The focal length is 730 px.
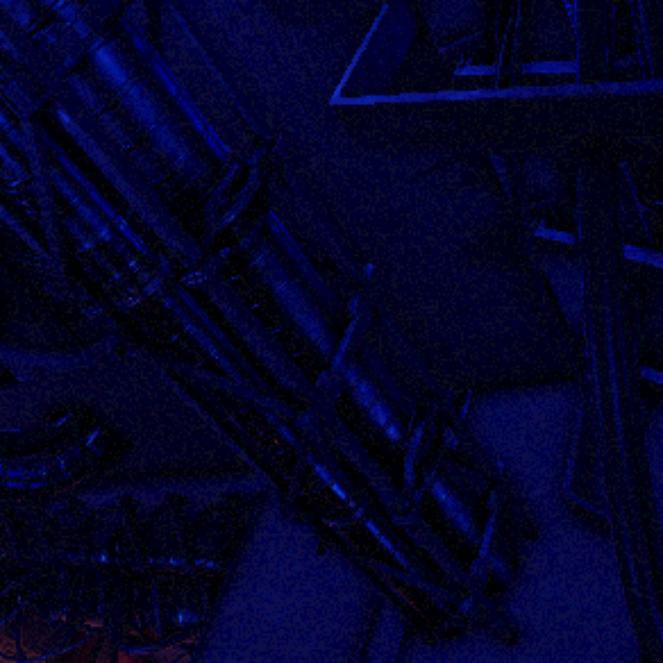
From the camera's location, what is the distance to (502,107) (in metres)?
3.40

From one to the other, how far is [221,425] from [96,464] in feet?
27.5

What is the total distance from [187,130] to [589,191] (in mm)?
2281

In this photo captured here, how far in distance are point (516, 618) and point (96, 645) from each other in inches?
1001

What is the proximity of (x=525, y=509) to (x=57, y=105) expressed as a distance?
5.91 meters

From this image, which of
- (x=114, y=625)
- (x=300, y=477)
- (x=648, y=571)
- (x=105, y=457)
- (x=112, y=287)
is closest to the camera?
(x=648, y=571)

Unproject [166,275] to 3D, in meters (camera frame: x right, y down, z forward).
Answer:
(-1.01, -0.31, 4.40)

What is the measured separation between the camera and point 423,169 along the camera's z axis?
7.01 metres

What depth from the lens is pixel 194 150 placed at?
433 cm

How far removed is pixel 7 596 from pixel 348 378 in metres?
17.3

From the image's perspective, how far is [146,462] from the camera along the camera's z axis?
13.8 m

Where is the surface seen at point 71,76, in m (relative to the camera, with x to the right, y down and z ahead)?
(-1.39, -1.32, 3.94)

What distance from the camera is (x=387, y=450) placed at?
5.69 metres

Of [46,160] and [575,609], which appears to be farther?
[575,609]

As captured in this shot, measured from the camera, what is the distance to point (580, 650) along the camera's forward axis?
6123mm

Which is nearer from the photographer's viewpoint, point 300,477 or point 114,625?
point 300,477

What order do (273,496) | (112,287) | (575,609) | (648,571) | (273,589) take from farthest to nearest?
(273,496), (273,589), (575,609), (112,287), (648,571)

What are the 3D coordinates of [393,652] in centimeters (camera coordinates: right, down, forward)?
(61, 320, 692)

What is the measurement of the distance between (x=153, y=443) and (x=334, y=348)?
28.9 ft

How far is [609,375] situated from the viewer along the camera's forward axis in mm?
2953

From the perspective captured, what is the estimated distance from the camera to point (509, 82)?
5.14m

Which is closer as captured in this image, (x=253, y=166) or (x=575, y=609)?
(x=253, y=166)

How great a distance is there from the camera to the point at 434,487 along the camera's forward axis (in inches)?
238
